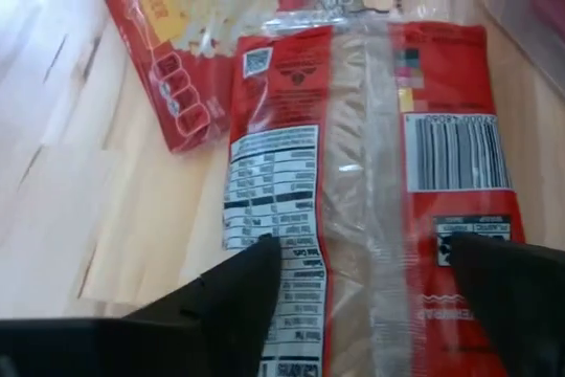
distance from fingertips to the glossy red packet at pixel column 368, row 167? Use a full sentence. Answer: The separation between the fingertips and the glossy red packet at pixel column 368, row 167 measures 0.027 meters.
